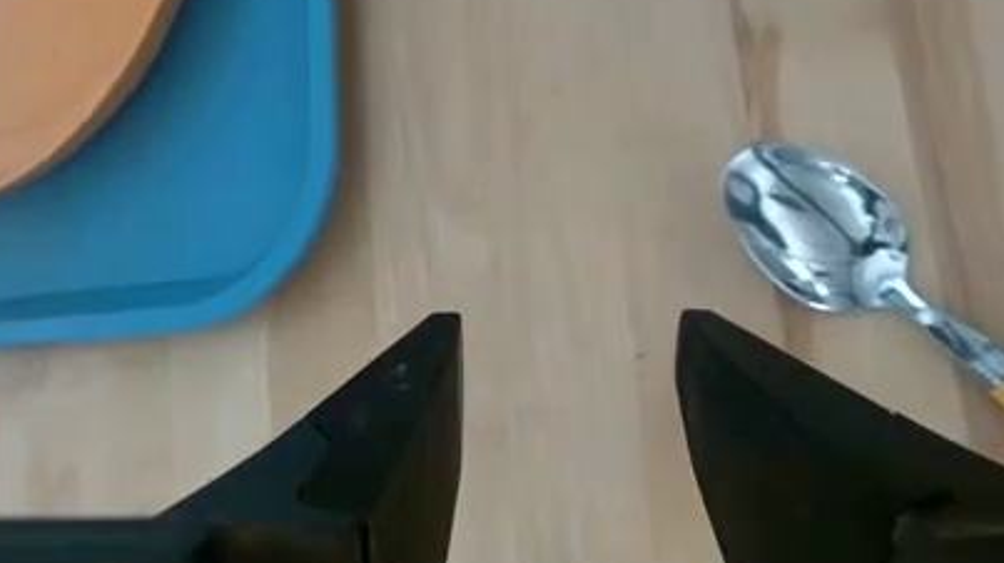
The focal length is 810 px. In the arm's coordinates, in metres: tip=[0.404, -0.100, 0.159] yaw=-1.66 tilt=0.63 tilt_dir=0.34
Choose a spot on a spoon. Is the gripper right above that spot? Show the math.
Spoon: at (828, 232)
Where the gripper would land: (676, 381)
Gap right in the picture ≈ 0.048 m
Gap up in the picture ≈ 0.041 m
Picture right, in the arm's axes = (cos(yaw), sin(yaw)) = (cos(-1.66), sin(-1.66)) = (-0.089, -0.996)
Picture up, in the arm's axes = (-sin(yaw), cos(yaw)) = (0.996, -0.089)
Move = gap right × picture right + gap up × picture up = 0.048 × (-0.089, -0.996) + 0.041 × (0.996, -0.089) = (0.037, -0.051) m
Goal = tip + move = (0.404, -0.100) + (0.037, -0.051) = (0.441, -0.151) m
Length of the move = √(0.037² + (-0.051)²) = 0.063 m
Lined up (within 0.02 m)? 0.063 ≥ 0.02, so no
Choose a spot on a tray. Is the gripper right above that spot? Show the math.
Tray: at (267, 138)
Where the gripper would land: (676, 381)
Gap right in the picture ≈ -0.155 m
Gap up in the picture ≈ 0.096 m
Picture right, in the arm's axes = (cos(yaw), sin(yaw)) = (cos(-1.66), sin(-1.66)) = (-0.089, -0.996)
Picture up, in the arm's axes = (-sin(yaw), cos(yaw)) = (0.996, -0.089)
Move = gap right × picture right + gap up × picture up = -0.155 × (-0.089, -0.996) + 0.096 × (0.996, -0.089) = (0.109, 0.146) m
Goal = tip + move = (0.404, -0.100) + (0.109, 0.146) = (0.513, 0.046) m
Length of the move = √(0.109² + 0.146²) = 0.182 m
Lined up (within 0.02 m)? 0.182 ≥ 0.02, so no
